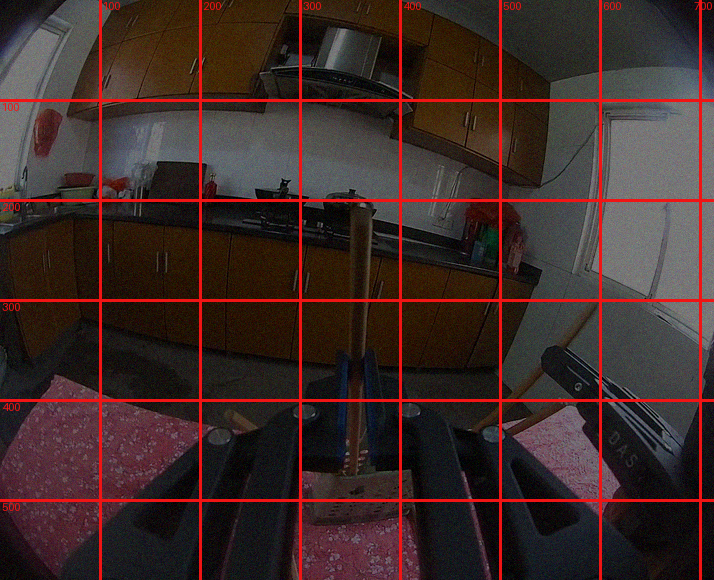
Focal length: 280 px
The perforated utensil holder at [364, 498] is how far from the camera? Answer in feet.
0.7 ft, roughly.
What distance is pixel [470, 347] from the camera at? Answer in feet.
About 5.7 ft from the camera.
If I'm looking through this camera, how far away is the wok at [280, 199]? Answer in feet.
4.4 ft or so.
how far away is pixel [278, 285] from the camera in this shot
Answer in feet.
About 4.4 ft from the camera.
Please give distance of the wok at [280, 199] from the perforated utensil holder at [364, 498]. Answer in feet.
Estimated: 4.5 ft.
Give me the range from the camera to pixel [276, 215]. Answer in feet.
I'd say 4.8 ft.
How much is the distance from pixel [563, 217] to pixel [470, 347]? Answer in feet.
I get 3.7 ft.
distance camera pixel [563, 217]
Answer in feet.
Approximately 4.7 ft.
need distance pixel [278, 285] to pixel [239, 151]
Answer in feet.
Around 3.3 ft, point to point.
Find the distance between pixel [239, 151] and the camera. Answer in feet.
About 5.1 ft.
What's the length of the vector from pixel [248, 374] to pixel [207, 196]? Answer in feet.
It comes to 3.8 ft.
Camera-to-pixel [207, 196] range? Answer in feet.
I'd estimate 5.0 ft.
